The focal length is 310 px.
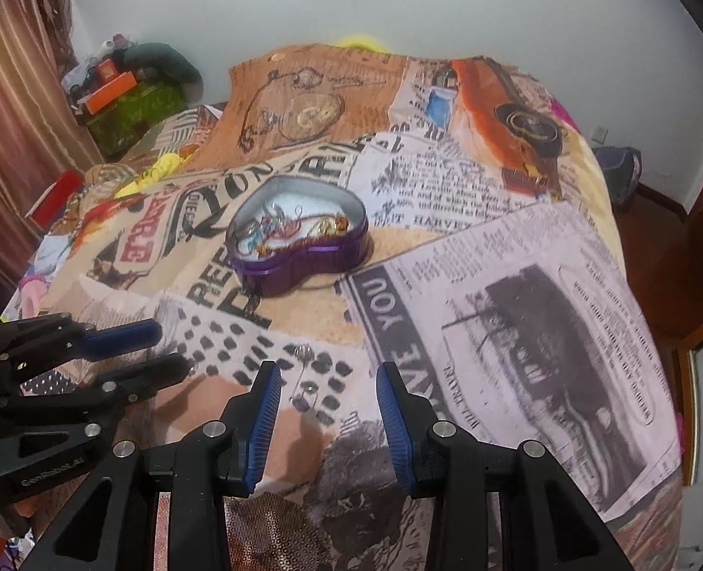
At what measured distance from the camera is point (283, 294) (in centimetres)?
20.9

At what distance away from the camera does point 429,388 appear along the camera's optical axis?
6.09 inches

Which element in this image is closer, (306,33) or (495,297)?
(495,297)

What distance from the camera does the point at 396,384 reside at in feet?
0.339

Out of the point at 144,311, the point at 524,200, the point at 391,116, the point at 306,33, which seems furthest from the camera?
the point at 306,33

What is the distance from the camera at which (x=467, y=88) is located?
1.740 feet

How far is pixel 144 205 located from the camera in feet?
1.004

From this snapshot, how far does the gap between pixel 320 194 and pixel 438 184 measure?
0.350 feet

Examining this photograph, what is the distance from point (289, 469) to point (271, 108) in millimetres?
589

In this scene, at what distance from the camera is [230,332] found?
0.604 feet

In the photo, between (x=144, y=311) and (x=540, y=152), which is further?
(x=540, y=152)

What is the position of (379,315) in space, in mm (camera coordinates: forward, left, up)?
(187, -17, -18)

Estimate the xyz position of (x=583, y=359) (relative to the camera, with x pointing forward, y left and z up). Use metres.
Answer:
(0.146, -0.146, -0.043)

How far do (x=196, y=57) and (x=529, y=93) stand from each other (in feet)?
5.209

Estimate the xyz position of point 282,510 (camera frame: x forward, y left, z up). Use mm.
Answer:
(105, 28, -98)

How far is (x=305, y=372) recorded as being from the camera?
0.169 m

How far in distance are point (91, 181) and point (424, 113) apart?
1.034m

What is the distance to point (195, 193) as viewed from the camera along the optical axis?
0.301 metres

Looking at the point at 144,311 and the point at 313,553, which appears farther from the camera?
the point at 144,311

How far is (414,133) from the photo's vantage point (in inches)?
15.33

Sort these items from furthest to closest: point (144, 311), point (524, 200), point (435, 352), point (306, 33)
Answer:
1. point (306, 33)
2. point (524, 200)
3. point (144, 311)
4. point (435, 352)

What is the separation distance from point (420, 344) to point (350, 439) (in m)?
0.066

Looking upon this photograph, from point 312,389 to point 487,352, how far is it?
10.2cm
